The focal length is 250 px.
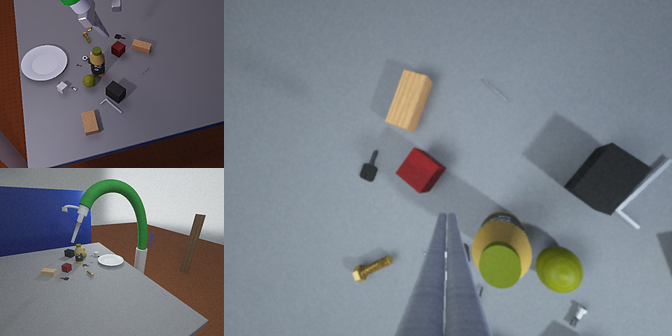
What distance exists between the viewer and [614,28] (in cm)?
27.9

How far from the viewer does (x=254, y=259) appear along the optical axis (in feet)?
1.247

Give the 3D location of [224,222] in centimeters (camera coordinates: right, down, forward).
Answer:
(-36.4, 8.8, 39.8)

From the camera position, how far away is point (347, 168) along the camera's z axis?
13.79 inches

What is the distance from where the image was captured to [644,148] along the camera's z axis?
268mm

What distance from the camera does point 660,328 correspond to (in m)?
0.259

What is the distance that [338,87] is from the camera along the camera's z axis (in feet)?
1.181

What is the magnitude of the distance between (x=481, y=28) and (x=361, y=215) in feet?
0.971

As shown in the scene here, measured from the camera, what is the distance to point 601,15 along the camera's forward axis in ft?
0.928

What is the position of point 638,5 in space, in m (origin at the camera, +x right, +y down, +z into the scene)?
(0.213, -0.183, 0.274)

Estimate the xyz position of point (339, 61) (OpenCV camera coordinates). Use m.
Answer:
(-0.162, -0.160, 0.362)

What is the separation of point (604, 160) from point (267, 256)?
0.467 metres

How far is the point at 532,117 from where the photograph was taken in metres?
0.295

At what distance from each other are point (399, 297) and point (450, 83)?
28.6 cm

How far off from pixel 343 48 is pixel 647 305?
0.492 m

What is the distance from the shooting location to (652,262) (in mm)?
262
